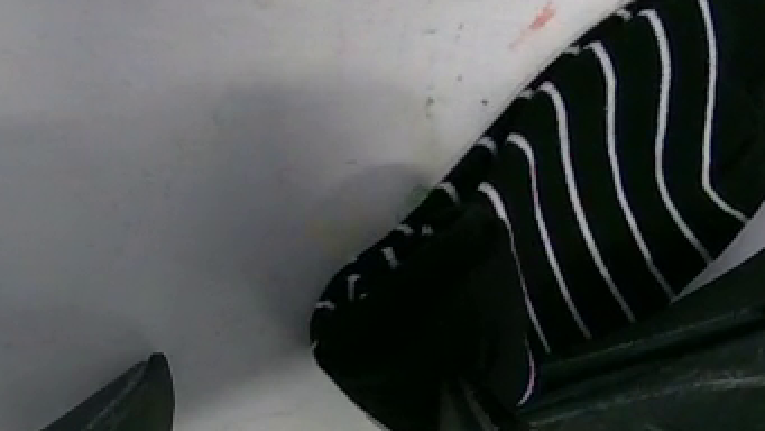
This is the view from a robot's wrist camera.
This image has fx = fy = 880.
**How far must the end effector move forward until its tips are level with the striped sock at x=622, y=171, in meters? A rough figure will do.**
Approx. 0.05 meters.

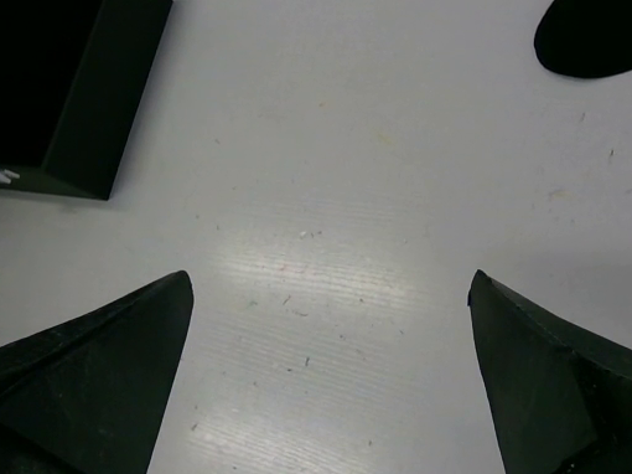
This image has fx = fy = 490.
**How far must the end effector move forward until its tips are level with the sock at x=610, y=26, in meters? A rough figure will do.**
Approx. 0.28 meters.

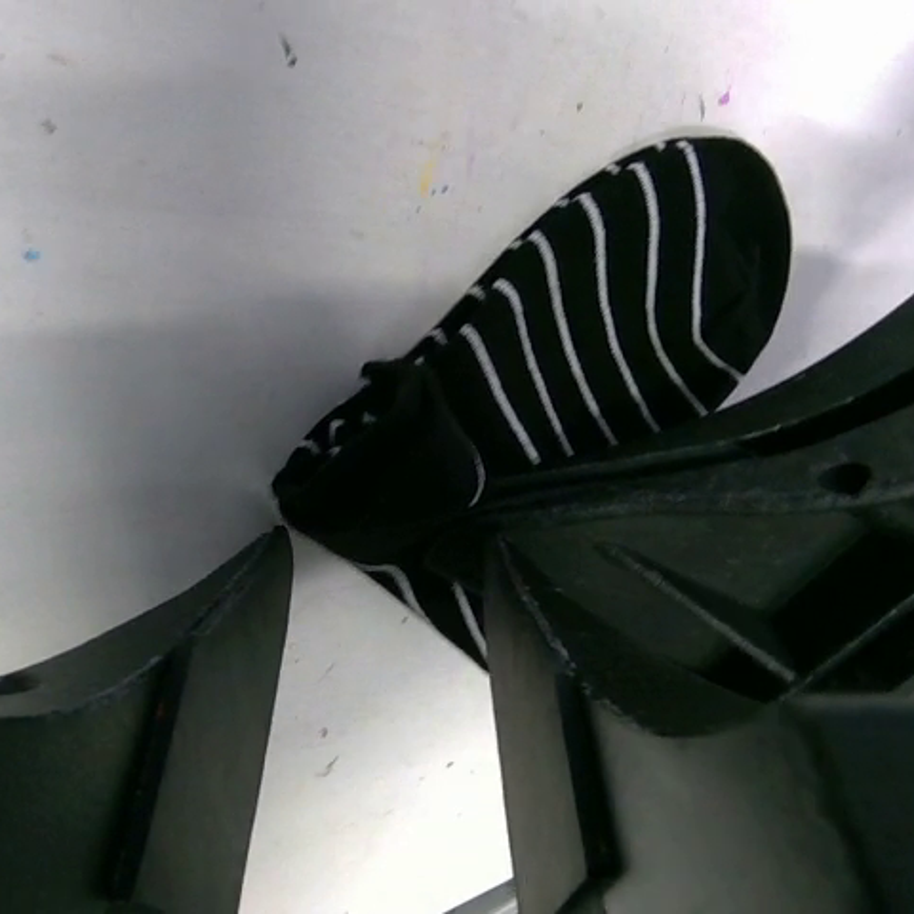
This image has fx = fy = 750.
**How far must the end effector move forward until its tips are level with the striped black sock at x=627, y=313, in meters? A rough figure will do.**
Approx. 0.05 meters.

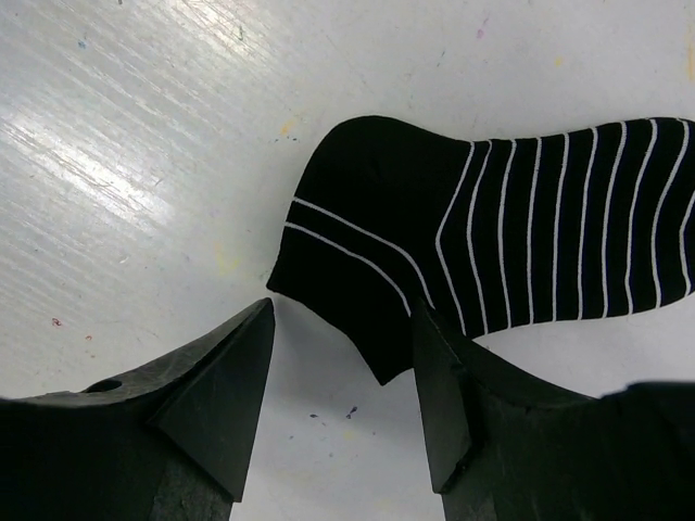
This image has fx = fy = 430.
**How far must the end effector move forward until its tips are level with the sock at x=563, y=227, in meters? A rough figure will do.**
Approx. 0.04 meters.

